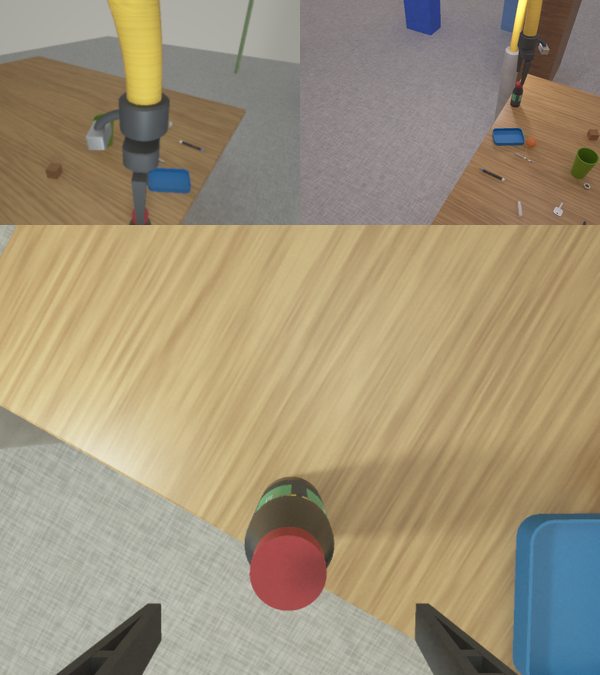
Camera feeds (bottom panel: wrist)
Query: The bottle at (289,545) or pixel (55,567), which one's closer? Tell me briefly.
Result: The bottle at (289,545), by the look of it.
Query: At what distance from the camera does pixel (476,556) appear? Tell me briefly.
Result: Its depth is about 28 cm.
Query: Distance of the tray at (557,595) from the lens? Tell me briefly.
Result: It's roughly 28 cm from the lens.
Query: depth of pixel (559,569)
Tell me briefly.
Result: Maybe 28 cm.
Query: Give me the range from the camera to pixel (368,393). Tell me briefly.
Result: 27 cm or so.
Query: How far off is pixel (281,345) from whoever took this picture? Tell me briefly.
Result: Depth: 27 cm.
